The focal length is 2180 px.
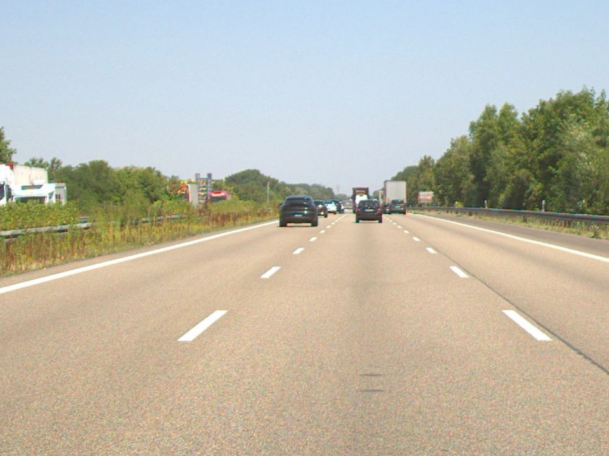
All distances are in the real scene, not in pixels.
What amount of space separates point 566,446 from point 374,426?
5.66 feet

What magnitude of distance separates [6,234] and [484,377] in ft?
96.2

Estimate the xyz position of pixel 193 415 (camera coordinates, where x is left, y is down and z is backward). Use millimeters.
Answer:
(760, 1280, -14978)

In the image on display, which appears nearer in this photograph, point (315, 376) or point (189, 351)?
point (315, 376)

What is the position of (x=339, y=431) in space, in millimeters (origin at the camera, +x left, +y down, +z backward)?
(-225, 1297, -13970)

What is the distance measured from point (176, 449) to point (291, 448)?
0.68 m

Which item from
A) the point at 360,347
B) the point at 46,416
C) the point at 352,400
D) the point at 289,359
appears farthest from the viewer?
the point at 360,347

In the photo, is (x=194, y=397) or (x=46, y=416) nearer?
(x=46, y=416)

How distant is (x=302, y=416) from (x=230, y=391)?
2.06 m

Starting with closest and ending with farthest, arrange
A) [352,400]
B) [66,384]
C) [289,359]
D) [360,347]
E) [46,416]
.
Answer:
[46,416]
[352,400]
[66,384]
[289,359]
[360,347]

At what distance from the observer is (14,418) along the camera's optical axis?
48.8 ft

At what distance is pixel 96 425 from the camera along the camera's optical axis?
14329 millimetres

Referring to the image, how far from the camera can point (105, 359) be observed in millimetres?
20118

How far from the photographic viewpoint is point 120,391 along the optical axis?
1683 centimetres

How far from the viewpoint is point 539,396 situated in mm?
16330

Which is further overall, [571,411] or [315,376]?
[315,376]

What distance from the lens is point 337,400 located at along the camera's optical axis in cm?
1611

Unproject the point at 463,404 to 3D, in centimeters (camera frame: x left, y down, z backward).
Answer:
(-114, 127, -1568)

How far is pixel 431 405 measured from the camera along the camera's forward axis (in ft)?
51.3

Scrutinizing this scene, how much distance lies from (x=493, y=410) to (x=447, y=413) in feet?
1.42

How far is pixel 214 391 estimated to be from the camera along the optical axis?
16885 millimetres

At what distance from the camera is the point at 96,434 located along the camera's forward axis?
1379 centimetres

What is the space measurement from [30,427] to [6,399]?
2.05m
